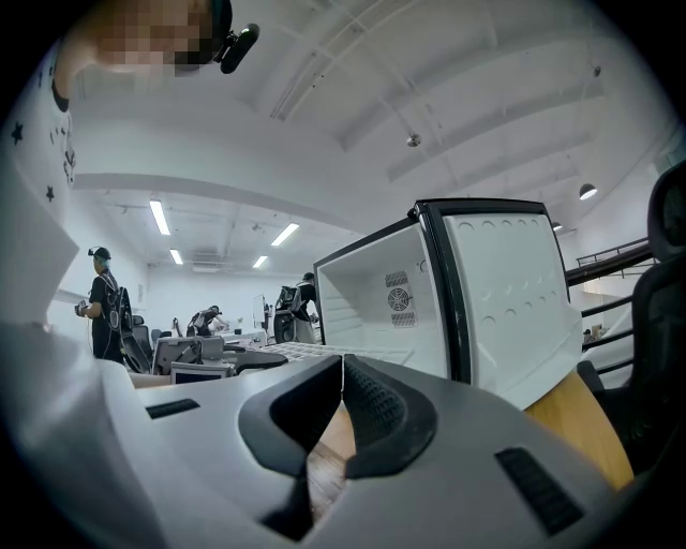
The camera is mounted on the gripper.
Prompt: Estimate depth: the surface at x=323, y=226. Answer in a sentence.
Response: The depth is 3.80 meters.

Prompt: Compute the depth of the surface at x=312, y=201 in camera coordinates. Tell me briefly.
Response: 1.72 meters from the camera.

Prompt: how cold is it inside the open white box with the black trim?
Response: can't tell its temperature from a photo.

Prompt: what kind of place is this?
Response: a big white indoor workspace with a high ceiling

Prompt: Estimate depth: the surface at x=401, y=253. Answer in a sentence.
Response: The depth is 0.46 meters.

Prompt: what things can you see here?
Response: an open mini fridge, gripper jaws, people, ceiling lights, a black chair, tables

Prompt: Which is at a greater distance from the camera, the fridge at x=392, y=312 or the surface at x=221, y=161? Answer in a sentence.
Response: The surface at x=221, y=161, it's more distant.

